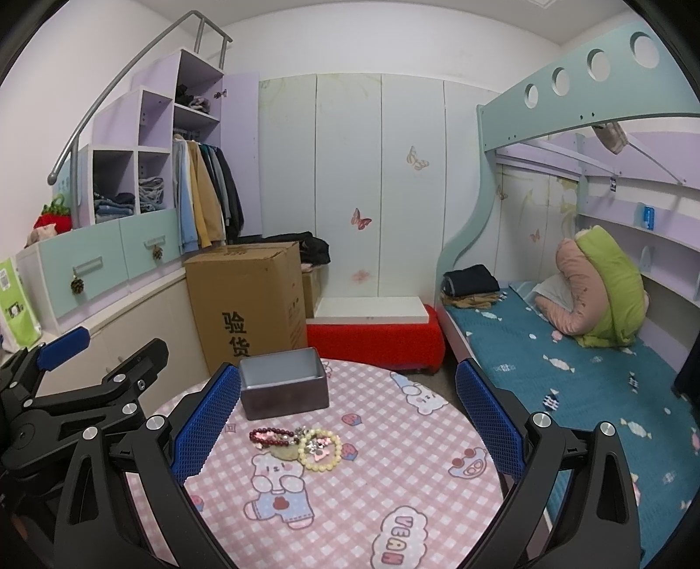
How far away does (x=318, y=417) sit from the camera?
0.406 meters

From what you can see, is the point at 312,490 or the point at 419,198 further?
the point at 419,198

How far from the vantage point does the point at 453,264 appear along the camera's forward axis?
5.337ft

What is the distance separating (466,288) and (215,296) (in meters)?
1.277

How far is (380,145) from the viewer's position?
144.6cm

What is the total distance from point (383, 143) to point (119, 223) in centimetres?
143.0

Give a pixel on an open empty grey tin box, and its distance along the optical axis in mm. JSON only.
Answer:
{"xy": [283, 388], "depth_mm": 390}

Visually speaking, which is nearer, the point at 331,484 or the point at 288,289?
the point at 331,484

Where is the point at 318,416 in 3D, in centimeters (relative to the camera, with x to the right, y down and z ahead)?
(-4.3, 20.4, 41.0)

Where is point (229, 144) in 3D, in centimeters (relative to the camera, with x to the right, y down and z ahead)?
(-71.4, -91.3, 139.3)

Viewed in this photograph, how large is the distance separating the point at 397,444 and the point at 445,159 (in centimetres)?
159.4

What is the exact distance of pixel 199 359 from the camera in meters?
1.136

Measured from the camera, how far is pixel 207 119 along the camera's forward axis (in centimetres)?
124.3

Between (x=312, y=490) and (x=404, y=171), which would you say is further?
(x=404, y=171)

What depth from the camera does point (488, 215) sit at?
58.91 inches

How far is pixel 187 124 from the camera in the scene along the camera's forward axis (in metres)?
1.197

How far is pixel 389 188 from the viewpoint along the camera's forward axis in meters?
1.532

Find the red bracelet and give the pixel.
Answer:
[271,434]

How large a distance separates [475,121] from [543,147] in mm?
516
